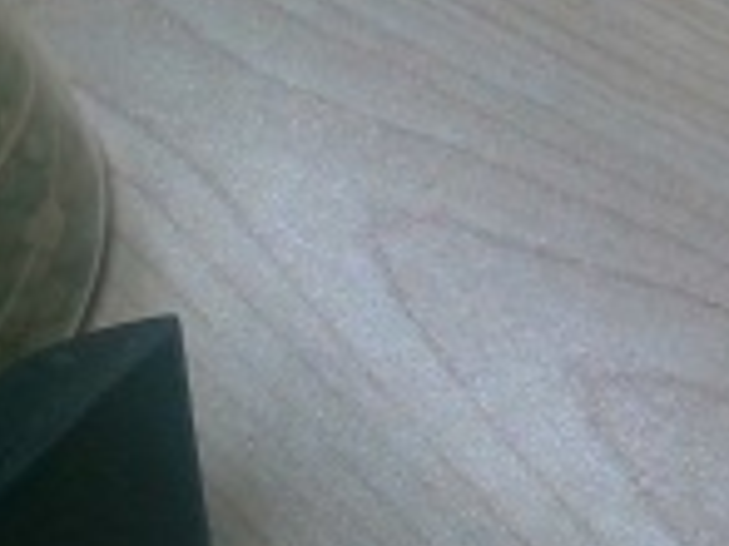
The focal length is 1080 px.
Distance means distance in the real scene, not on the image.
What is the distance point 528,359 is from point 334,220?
0.03 metres

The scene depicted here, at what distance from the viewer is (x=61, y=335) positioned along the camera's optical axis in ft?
0.45

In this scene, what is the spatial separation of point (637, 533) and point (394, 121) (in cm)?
6.7

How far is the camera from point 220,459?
0.14 metres

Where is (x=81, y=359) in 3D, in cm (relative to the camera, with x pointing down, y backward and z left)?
(0.7, -8.7, 2.0)

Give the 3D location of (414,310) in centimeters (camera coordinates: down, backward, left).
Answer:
(0.5, -13.9, -0.7)

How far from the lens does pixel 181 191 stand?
156 millimetres

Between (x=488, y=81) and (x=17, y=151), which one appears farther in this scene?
(x=488, y=81)

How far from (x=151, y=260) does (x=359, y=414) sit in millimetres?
37

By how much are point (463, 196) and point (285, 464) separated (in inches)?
1.63

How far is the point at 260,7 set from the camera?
6.68 inches

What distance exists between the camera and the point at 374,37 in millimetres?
162

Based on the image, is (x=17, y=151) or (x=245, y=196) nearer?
(x=17, y=151)

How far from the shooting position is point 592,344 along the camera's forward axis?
5.14 inches

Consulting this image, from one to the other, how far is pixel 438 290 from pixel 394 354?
10 millimetres

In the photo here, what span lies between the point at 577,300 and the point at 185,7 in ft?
0.26

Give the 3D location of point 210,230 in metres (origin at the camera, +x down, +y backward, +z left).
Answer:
(-0.006, -0.152, 0.019)

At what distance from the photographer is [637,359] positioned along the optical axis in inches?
5.05

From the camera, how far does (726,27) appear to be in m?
0.15

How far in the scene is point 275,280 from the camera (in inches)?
5.73
